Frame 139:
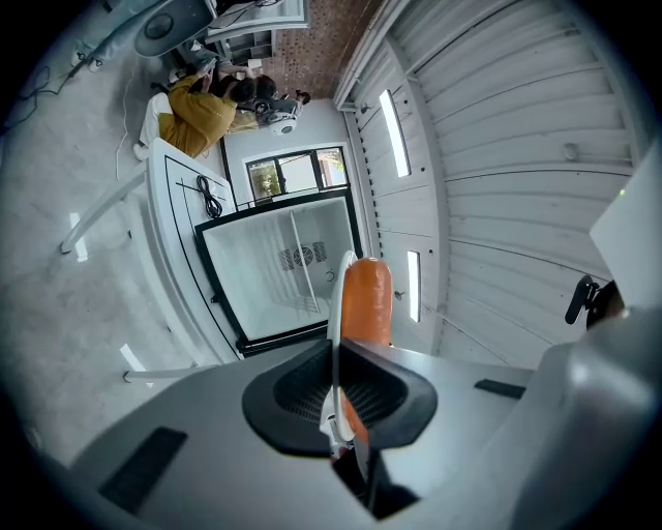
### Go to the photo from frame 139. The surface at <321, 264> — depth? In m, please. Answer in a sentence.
It's roughly 0.665 m from the lens.

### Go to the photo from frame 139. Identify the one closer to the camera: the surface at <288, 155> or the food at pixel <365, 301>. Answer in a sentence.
I'd say the food at pixel <365, 301>.

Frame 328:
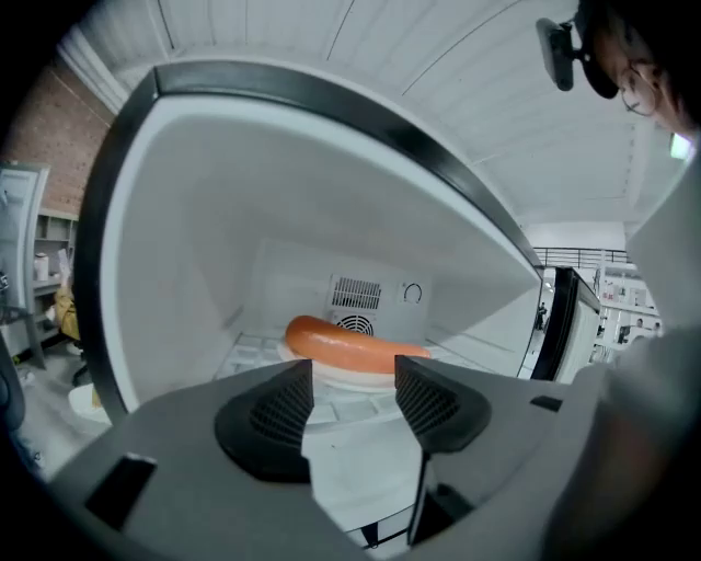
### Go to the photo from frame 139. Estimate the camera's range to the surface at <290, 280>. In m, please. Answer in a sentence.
It's about 0.649 m away.

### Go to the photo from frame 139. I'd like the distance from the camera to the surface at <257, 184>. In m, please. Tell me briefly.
2.866 m from the camera.

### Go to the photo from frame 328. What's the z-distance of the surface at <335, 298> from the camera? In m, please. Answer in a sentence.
It's 0.261 m away.

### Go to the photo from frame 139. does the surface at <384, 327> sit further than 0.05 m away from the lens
yes

